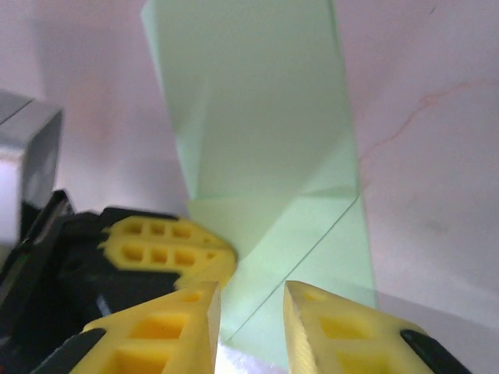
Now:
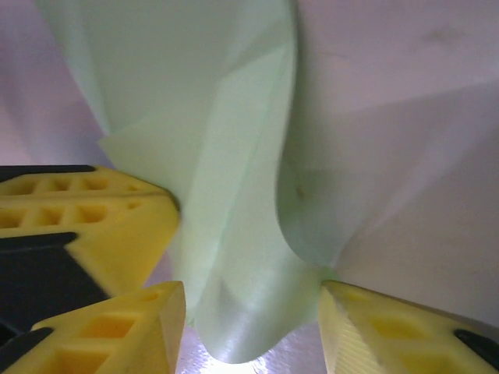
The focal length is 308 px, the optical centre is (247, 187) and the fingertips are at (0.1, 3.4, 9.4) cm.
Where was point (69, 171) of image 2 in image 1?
[162, 218]
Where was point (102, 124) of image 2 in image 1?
[190, 189]
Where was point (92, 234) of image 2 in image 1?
[189, 275]
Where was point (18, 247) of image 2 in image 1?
[143, 278]
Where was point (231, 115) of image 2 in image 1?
[299, 219]
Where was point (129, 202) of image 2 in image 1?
[208, 253]
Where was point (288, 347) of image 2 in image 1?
out of view
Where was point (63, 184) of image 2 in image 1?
[159, 229]
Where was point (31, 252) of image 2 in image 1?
[152, 283]
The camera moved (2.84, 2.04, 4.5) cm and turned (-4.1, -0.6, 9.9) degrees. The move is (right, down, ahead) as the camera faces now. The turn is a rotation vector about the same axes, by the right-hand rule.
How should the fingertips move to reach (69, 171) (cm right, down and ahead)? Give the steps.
Same point in image 1: (162, 218)
Lens distortion: small
Without the rotation = (162, 218) rotated by (4.1, 0.6, -9.9) degrees = (171, 210)
Shift in x = 171 − 69 = 102 px
Pixels from centre = 171 − 247 = -76 px
Depth = (focal length × move right − pixels from centre × move ahead) ÷ shift = (308 × 2.84 − (-76) × 4.5) ÷ 102 = (874.72 − (-342)) ÷ 102 = 1216.72 ÷ 102 = 11.9 cm
Right of the camera = (x − centre x) × depth ÷ focal length = (69 − 247) × 11.9 ÷ 308 = -6.9 cm
Down from the camera = (y − centre y) × depth ÷ focal length = (171 − 187) × 11.9 ÷ 308 = -0.6 cm
From the fingertips = (right, down, depth) − fingertips = (-6.9, -0.6, 11.9) − (0.1, 3.4, 9.4) = (-7.0, -4.0, 2.5) cm
Between the fingers? no
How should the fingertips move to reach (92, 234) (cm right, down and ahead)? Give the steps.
Same point in image 1: (189, 275)
Lens distortion: small
Without the rotation = (189, 275) rotated by (4.1, 0.6, -9.9) degrees = (207, 260)
Shift in x = 207 − 92 = 115 px
Pixels from centre = 207 − 247 = -40 px
Depth = (focal length × move right − pixels from centre × move ahead) ÷ shift = (308 × 2.84 − (-40) × 4.5) ÷ 115 = (874.72 − (-180)) ÷ 115 = 1054.72 ÷ 115 = 9.2 cm
Right of the camera = (x − centre x) × depth ÷ focal length = (92 − 247) × 9.2 ÷ 308 = -4.6 cm
Down from the camera = (y − centre y) × depth ÷ focal length = (234 − 187) × 9.2 ÷ 308 = 1.4 cm
From the fingertips = (right, down, depth) − fingertips = (-4.6, 1.4, 9.2) − (0.1, 3.4, 9.4) = (-4.7, -2.0, -0.2) cm
Between the fingers? maybe
